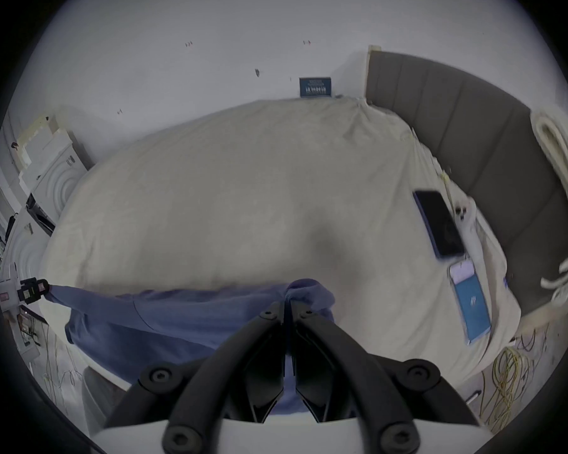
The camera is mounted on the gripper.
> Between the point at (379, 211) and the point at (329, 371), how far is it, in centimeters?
approx. 30.9cm
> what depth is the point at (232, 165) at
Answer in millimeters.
approx. 441mm
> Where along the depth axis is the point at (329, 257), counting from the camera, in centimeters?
approx. 27.2cm
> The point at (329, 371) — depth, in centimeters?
approx. 5.5cm
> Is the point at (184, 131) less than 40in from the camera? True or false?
true
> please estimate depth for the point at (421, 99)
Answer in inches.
approx. 13.7in
